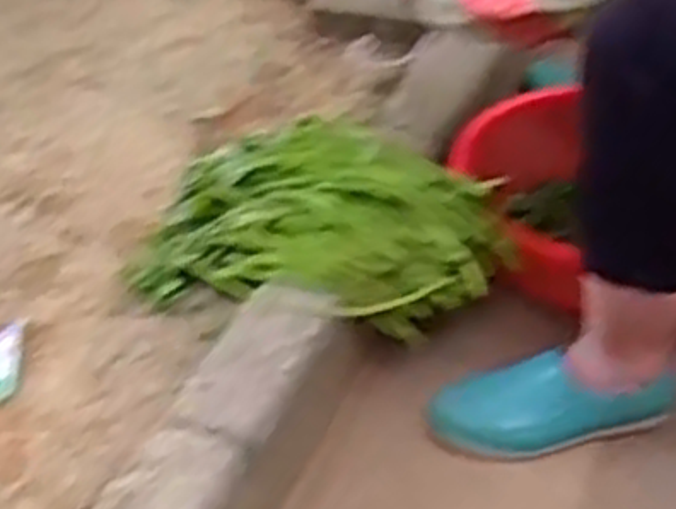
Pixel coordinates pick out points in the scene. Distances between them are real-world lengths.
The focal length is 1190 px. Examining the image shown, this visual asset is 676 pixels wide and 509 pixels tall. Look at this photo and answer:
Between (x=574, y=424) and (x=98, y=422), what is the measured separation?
1.517 feet

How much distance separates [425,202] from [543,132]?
1.251 ft

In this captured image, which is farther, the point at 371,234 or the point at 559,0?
the point at 371,234

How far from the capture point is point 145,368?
1.207 metres

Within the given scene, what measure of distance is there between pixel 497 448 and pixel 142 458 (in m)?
0.368

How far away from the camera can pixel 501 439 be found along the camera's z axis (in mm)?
1182

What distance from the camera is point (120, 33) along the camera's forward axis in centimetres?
178.3

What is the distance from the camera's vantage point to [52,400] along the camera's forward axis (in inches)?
47.10

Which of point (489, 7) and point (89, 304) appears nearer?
point (489, 7)

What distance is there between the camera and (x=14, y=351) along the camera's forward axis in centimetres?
121.8

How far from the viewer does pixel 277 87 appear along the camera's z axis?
1693 mm

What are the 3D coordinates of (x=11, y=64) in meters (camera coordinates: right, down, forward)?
(-0.488, -0.284, 1.768)

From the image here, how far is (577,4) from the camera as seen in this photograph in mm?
983

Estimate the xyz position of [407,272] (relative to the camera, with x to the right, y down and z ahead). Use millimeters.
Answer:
(69, 18, 1196)

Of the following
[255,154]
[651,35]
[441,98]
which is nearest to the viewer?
[651,35]

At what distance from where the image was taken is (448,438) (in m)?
1.185

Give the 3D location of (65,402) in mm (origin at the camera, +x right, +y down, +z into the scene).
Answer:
(-274, 149, 1199)

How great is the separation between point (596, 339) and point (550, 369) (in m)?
0.100

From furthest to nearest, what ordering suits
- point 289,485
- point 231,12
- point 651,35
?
point 231,12, point 289,485, point 651,35

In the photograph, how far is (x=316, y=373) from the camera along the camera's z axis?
1.148m

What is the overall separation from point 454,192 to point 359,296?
147 millimetres

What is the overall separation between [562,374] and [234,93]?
720 millimetres

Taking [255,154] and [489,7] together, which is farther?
[255,154]
